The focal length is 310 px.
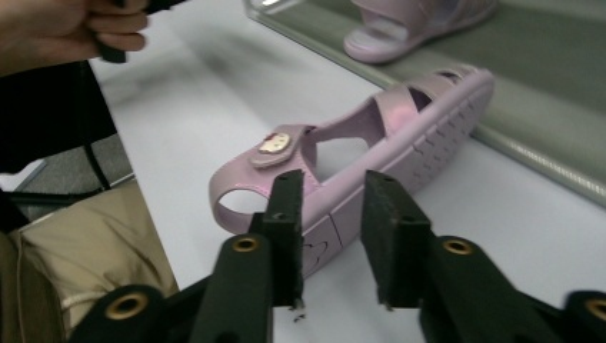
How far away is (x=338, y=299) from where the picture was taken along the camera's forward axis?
0.16 m

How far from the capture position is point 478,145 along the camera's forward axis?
0.21m

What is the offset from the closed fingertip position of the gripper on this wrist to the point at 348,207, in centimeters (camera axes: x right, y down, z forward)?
(1.2, 0.8, 3.0)

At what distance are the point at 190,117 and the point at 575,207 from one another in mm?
298

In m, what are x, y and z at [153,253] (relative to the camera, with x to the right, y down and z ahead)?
(-0.161, 0.088, 0.337)

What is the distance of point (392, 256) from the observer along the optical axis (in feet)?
0.24

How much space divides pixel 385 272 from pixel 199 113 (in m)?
0.27

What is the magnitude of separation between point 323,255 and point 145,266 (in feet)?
0.82

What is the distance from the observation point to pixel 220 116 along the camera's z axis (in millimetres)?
291

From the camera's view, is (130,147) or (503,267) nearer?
(503,267)

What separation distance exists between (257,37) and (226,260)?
369mm

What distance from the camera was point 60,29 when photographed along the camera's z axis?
27.1 centimetres

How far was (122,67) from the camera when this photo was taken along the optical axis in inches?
15.84

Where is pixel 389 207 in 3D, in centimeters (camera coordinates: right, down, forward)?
(2.2, 0.9, 7.9)

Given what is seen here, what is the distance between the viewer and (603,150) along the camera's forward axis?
7.38 inches

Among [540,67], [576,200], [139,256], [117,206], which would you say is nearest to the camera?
[576,200]

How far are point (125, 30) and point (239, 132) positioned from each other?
151 millimetres

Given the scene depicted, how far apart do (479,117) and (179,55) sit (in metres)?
0.36

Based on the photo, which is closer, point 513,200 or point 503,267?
point 503,267

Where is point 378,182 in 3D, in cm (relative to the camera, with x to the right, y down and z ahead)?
(2.3, 0.3, 9.4)

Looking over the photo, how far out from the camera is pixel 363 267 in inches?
6.76

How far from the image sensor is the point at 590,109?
0.21 metres

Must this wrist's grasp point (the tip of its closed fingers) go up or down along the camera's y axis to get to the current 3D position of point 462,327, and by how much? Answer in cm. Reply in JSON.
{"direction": "down", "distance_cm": 1.8}

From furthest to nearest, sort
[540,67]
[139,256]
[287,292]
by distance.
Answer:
[139,256]
[540,67]
[287,292]

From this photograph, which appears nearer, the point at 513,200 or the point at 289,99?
the point at 513,200

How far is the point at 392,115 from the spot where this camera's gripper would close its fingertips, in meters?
0.06

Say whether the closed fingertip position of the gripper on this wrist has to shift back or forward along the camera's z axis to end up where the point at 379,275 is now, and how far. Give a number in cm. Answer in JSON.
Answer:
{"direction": "back", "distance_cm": 2.8}
